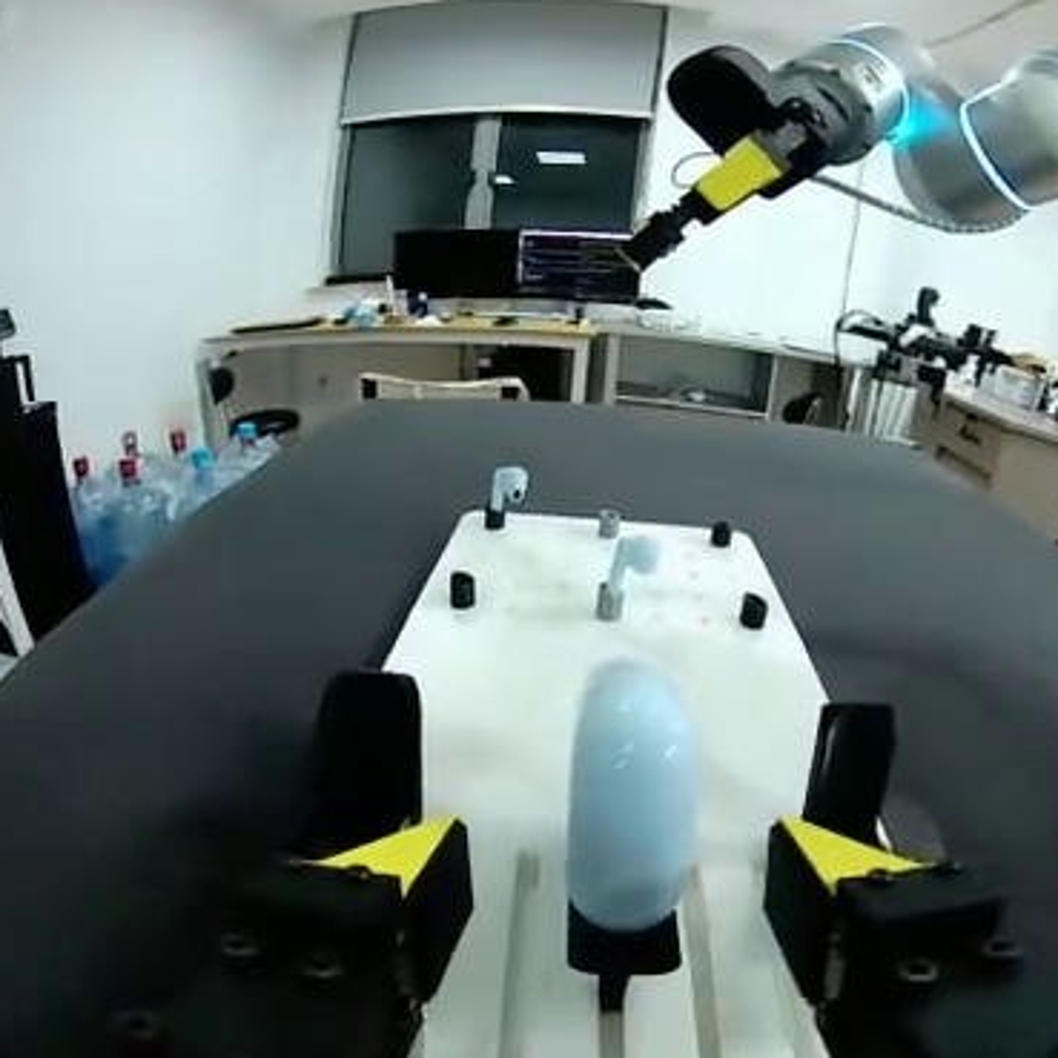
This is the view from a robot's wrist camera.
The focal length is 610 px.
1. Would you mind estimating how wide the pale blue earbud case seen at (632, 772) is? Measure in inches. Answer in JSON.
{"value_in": 0.9}
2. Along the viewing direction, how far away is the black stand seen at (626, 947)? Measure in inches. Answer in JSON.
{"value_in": 3.8}
